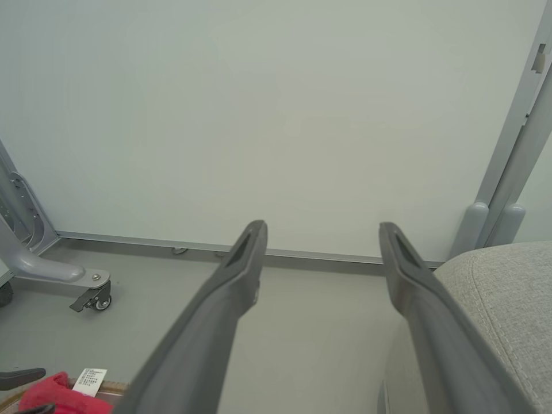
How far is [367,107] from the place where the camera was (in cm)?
42.4

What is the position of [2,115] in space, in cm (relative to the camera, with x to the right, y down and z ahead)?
(-51.9, -17.4, 57.4)

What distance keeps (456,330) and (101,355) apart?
2.112 feet

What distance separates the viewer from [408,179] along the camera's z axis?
471 millimetres

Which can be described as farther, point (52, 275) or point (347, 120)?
point (52, 275)

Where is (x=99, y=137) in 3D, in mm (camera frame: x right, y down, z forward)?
(-325, -128, 557)

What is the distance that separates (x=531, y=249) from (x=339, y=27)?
1.166ft

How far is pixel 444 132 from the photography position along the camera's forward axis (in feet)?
1.367

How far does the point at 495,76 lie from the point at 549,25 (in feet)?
0.285

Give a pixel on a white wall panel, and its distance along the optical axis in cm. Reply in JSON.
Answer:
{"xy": [290, 114], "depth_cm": 45.6}

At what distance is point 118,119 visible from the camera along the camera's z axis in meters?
0.527

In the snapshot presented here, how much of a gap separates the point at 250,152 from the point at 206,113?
9.6 centimetres

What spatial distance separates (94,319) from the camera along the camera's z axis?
0.603 metres

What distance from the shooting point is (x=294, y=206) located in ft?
1.812

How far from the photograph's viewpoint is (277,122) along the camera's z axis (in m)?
0.468

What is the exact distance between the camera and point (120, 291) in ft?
2.175

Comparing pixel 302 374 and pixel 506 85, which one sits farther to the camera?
pixel 302 374

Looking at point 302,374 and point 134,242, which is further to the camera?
point 134,242
